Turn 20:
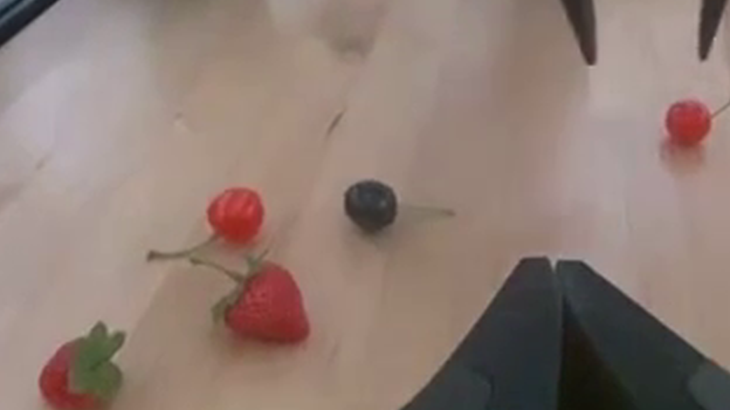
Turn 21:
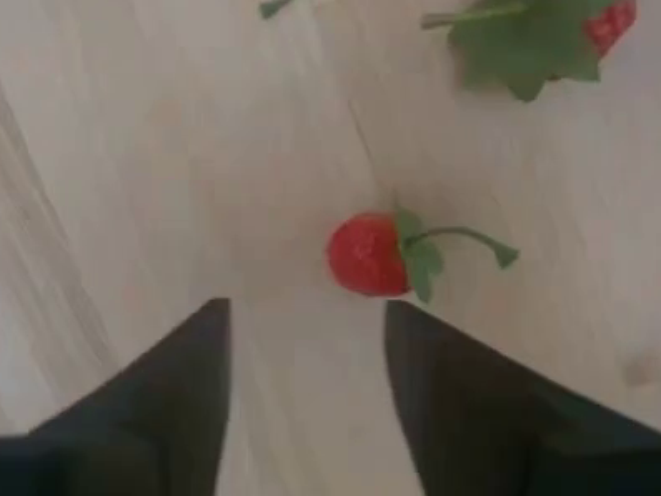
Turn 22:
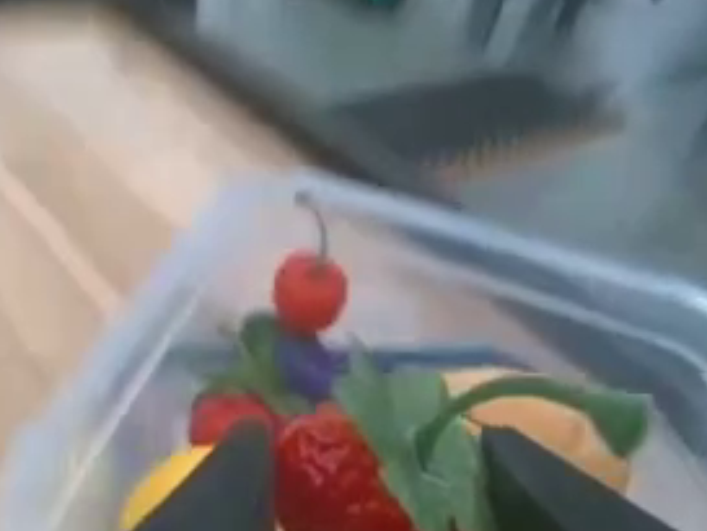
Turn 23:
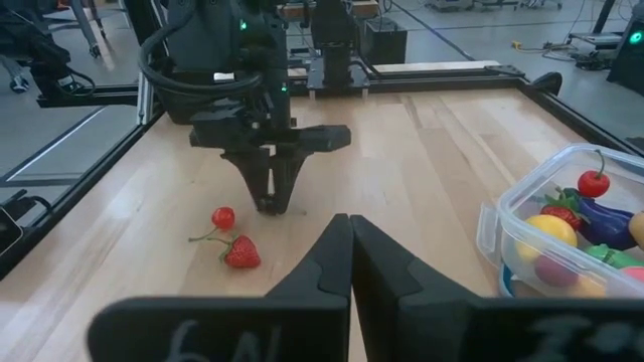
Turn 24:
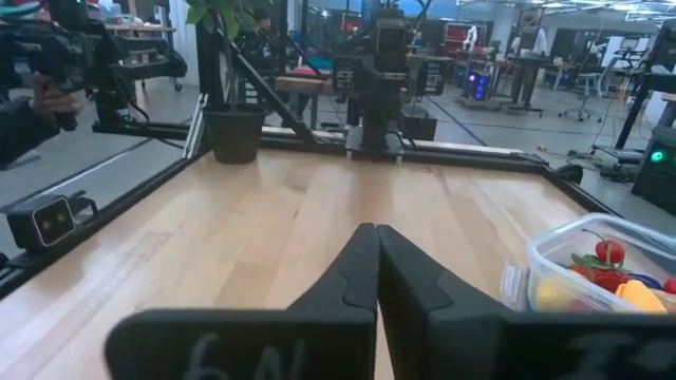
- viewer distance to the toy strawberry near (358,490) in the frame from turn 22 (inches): 3.9
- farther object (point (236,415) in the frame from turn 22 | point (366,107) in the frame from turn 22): point (366,107) in the frame from turn 22
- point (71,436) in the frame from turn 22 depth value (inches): 6.9
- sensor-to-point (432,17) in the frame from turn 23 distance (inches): 170.2
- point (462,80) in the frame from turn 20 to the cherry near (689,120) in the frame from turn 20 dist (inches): 5.7
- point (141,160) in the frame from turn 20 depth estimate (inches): 17.0
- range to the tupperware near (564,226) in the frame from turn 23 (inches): 10.8
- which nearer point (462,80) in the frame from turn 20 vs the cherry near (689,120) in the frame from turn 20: cherry near (689,120) in the frame from turn 20
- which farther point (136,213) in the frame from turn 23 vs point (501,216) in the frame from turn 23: point (136,213) in the frame from turn 23
